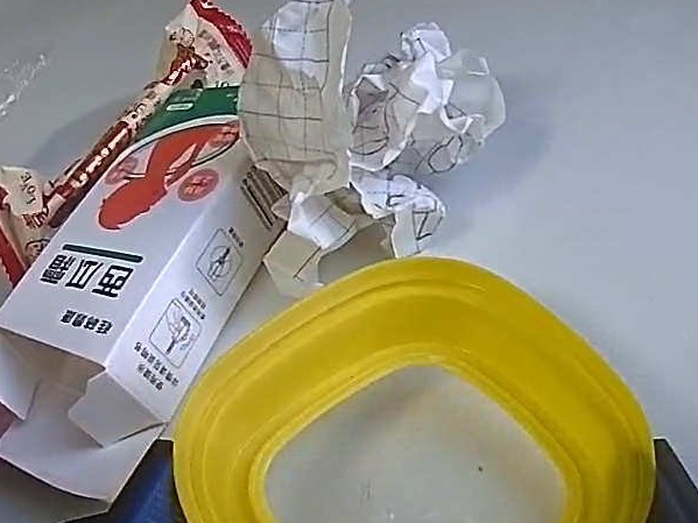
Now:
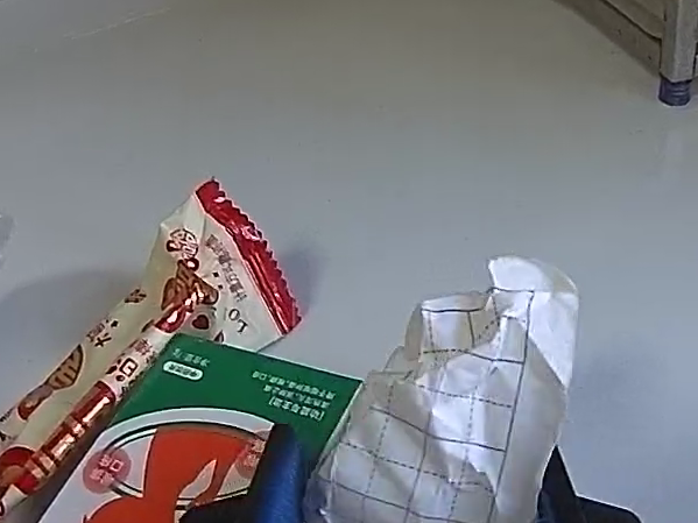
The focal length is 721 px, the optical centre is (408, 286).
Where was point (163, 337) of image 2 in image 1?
[167, 89]
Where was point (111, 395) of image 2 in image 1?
[128, 128]
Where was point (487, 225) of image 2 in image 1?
[424, 11]
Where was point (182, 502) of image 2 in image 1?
[171, 170]
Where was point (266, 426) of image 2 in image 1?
[232, 118]
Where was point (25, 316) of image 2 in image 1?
[73, 139]
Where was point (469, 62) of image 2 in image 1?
out of view
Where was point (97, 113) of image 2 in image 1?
[127, 7]
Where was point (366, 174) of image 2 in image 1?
out of view
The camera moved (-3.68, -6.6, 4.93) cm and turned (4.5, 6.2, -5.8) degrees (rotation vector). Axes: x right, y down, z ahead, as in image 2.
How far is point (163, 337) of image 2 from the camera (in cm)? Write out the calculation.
In image 1: (167, 89)
Lens distortion: too large to triangulate
Depth by eye ≈ 15.9 cm
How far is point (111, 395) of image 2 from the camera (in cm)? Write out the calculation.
In image 1: (128, 128)
Lens distortion: too large to triangulate
Depth by eye ≈ 14.8 cm
